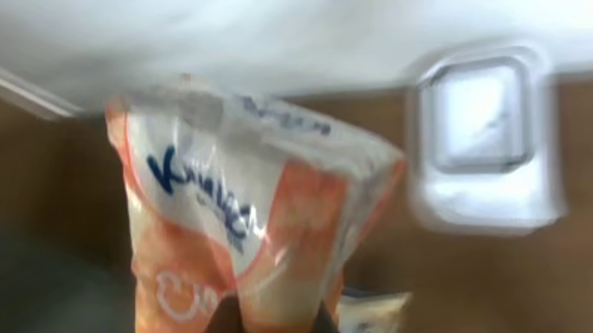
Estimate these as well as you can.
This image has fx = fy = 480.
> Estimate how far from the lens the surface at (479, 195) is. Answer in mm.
About 364 mm
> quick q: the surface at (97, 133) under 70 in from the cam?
Yes
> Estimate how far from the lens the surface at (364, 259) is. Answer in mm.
About 461 mm
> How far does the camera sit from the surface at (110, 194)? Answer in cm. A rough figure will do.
About 71 cm
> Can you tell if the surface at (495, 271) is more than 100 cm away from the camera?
No
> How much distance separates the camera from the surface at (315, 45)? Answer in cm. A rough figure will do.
About 46 cm
